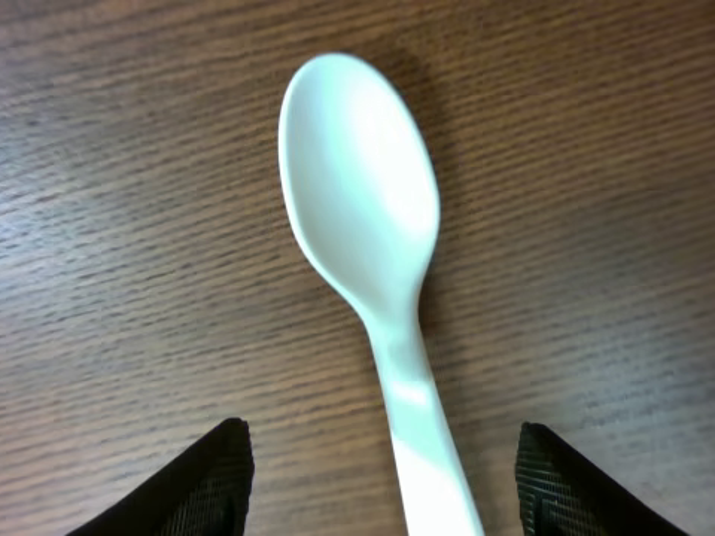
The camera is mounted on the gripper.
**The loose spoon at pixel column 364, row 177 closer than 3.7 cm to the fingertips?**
No.

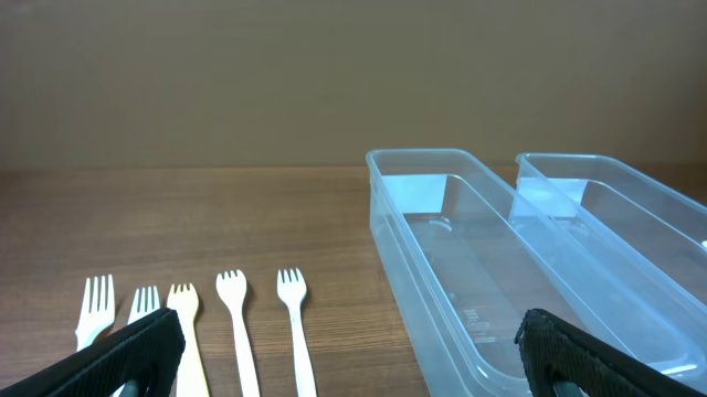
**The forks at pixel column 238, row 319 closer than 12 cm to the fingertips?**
No.

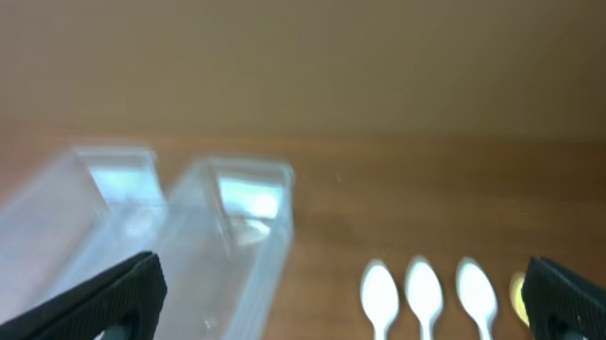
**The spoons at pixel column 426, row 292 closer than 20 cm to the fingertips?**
No.

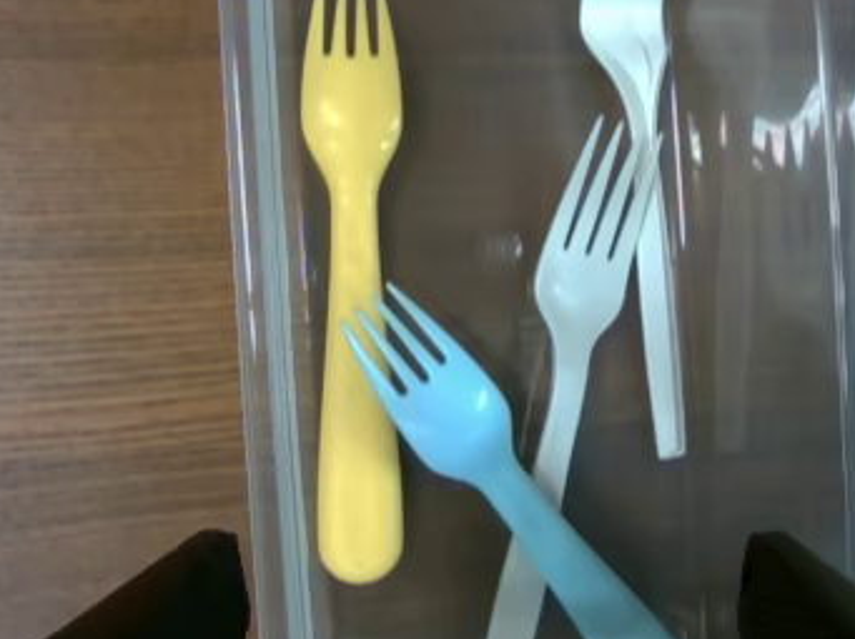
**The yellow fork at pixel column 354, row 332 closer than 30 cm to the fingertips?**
Yes.

